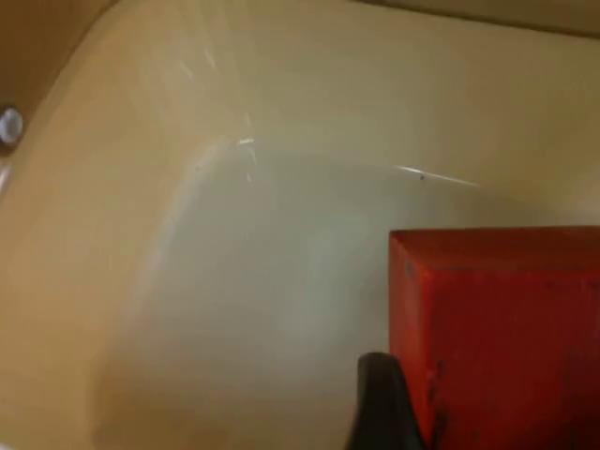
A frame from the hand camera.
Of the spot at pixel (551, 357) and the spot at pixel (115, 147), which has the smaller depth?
The spot at pixel (551, 357)
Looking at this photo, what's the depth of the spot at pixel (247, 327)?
About 330 mm
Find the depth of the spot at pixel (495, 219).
About 348 mm
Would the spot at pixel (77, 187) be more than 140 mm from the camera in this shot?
Yes
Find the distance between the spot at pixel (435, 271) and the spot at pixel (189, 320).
About 262 mm
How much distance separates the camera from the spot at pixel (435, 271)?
About 91 mm
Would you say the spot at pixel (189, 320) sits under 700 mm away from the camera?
Yes
